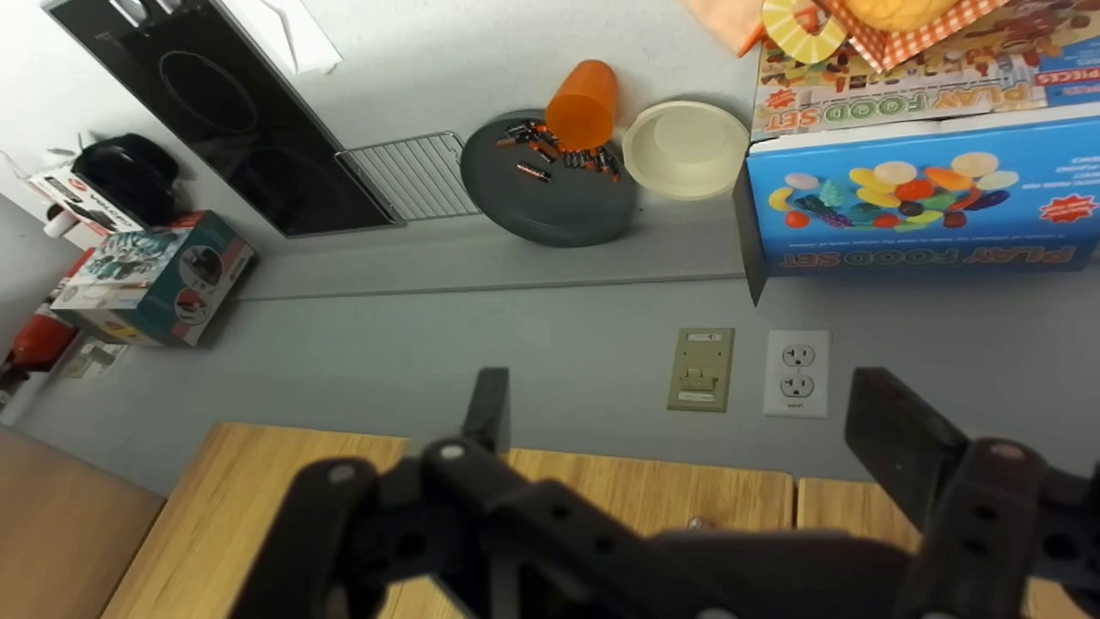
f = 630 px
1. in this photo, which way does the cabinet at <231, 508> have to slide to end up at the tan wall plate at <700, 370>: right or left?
right
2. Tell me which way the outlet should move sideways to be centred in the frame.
left
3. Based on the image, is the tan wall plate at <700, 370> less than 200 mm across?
yep
